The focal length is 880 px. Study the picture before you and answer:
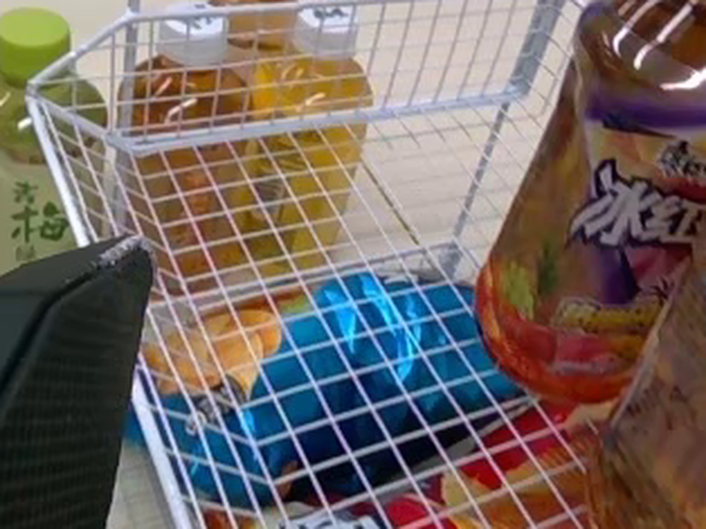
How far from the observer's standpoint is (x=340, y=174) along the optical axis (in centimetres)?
43.9

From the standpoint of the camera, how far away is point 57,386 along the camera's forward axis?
0.07 m

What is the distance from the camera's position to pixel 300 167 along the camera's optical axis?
0.42 meters

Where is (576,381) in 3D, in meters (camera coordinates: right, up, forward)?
(0.070, -0.037, 0.280)

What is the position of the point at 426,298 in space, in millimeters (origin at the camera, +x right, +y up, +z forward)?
(31, -14, 375)

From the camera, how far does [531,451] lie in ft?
1.17

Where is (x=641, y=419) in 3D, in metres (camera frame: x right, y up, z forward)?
(0.078, -0.042, 0.240)

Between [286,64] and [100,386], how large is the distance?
0.34 m

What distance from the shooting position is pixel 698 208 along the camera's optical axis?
0.758 feet

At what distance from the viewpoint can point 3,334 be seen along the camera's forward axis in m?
0.07

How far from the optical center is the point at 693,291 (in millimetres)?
213

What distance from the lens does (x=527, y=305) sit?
27.8cm

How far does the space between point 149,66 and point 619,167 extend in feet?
0.78

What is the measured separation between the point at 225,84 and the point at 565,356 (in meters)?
0.21

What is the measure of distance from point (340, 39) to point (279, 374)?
0.17 meters

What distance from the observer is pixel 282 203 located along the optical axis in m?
0.41
